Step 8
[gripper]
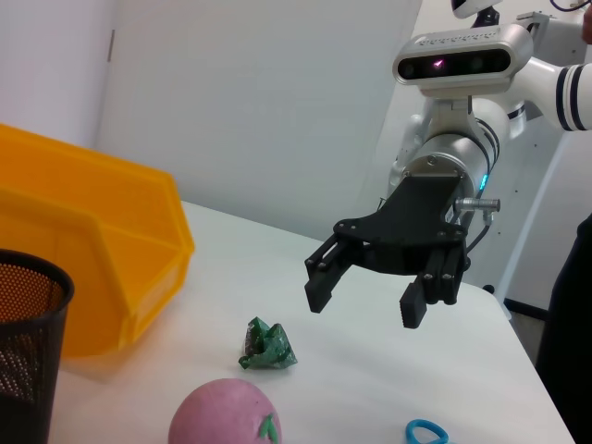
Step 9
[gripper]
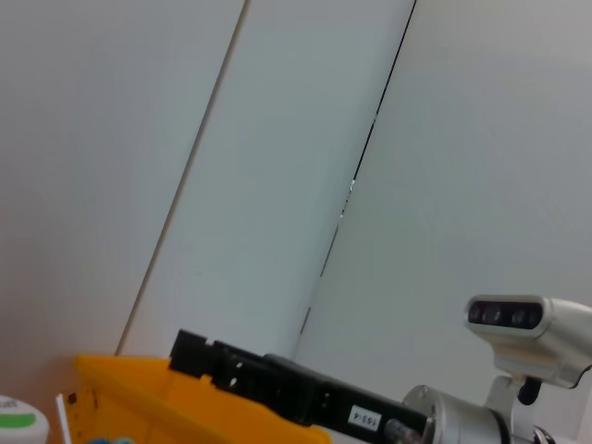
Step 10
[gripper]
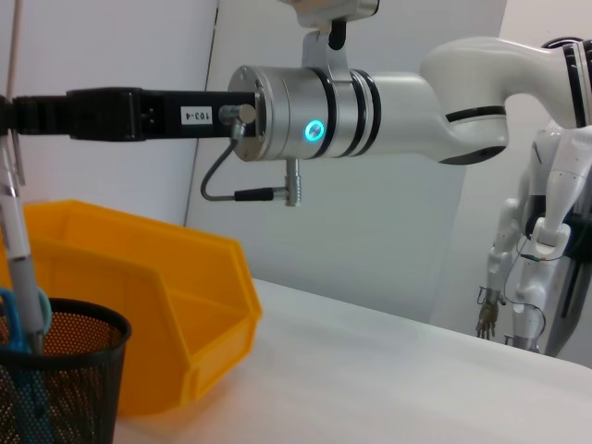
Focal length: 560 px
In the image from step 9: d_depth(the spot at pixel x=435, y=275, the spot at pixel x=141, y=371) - 291 millimeters
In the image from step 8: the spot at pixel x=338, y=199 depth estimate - 828 millimeters
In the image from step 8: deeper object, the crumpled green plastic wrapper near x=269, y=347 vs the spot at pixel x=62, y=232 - The crumpled green plastic wrapper near x=269, y=347
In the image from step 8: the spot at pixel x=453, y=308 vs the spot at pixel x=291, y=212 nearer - The spot at pixel x=453, y=308
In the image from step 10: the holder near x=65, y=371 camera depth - 275 millimeters
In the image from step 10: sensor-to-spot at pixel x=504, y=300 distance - 2280 millimeters
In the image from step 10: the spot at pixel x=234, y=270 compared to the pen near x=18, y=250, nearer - The pen near x=18, y=250
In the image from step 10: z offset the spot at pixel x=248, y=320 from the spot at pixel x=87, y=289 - 86 millimeters
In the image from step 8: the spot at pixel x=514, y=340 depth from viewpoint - 648 millimeters
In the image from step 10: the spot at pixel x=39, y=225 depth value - 515 millimeters
